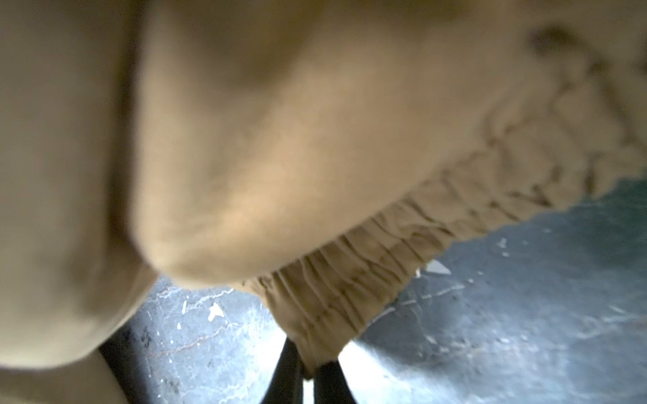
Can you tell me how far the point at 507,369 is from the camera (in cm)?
8.0

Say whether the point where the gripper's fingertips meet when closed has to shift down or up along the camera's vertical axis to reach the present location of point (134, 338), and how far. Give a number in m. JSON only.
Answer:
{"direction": "down", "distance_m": 0.034}

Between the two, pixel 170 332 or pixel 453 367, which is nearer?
pixel 453 367

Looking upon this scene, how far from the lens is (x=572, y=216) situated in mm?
70

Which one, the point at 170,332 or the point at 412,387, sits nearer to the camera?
the point at 412,387

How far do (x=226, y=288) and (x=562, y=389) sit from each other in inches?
5.32

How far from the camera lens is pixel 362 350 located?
0.319ft

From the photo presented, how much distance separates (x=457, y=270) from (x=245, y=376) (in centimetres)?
11.5

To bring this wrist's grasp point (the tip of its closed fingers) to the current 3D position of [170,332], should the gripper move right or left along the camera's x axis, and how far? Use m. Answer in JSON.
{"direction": "left", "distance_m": 0.084}

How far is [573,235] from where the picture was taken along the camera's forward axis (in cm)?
7.0

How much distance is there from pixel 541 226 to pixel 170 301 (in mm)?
177

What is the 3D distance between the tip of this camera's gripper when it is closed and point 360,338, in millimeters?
23

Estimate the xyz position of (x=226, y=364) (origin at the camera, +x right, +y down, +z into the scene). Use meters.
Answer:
(-0.046, 0.084, 0.125)

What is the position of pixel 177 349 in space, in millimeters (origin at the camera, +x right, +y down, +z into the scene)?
(-80, 84, 137)

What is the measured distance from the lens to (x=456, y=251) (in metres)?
0.082

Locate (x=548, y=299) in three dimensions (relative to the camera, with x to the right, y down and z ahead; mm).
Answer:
(78, 30, 74)

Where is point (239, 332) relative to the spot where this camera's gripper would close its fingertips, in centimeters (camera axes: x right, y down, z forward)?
(-3.6, 1.4, 2.5)

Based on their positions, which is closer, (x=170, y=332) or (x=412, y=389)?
(x=412, y=389)

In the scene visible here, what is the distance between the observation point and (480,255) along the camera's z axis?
0.079 meters

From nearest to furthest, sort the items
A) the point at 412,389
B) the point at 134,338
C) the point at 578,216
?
1. the point at 578,216
2. the point at 412,389
3. the point at 134,338

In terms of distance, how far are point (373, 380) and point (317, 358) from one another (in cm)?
4.2

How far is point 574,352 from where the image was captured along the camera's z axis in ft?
0.239

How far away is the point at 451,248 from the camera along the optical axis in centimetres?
8.2

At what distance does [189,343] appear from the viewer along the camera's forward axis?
0.133 m

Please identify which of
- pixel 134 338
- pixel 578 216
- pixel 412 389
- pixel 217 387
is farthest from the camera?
pixel 134 338

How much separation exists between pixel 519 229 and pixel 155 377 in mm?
208
